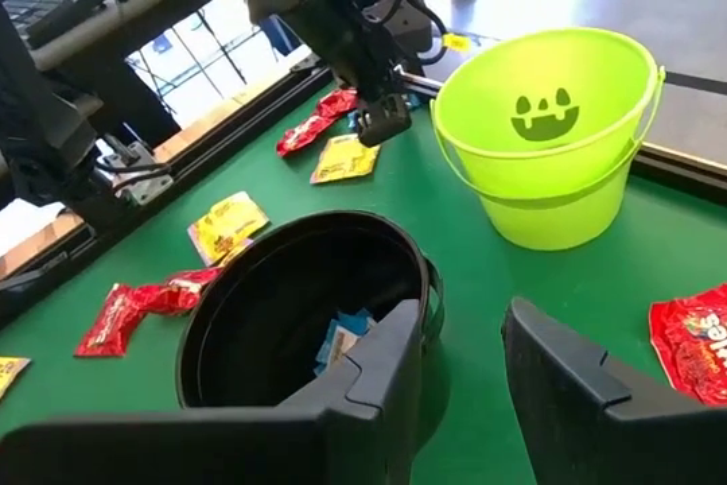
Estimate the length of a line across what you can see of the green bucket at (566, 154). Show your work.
Real size ≈ 14.4 cm
Edge pixels: (442, 90), (629, 162)
Apparent size = √((629 - 442)² + (162 - 90)²) = 200 px
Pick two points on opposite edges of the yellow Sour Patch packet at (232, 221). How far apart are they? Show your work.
Real size ≈ 7.9 cm
Edge pixels: (198, 251), (253, 203)
Apparent size = √((253 - 198)² + (251 - 203)²) = 73 px
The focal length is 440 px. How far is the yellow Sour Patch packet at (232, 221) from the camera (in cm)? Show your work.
Depth = focal length · real size / apparent size = 440 · 7.9 / 73 = 47.6 cm
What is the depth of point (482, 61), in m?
0.347
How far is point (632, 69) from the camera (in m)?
0.304
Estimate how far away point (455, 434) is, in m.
0.284
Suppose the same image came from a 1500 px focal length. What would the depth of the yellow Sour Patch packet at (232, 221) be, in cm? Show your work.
Depth = focal length · real size / apparent size = 1500 · 7.9 / 73 = 162.3 cm
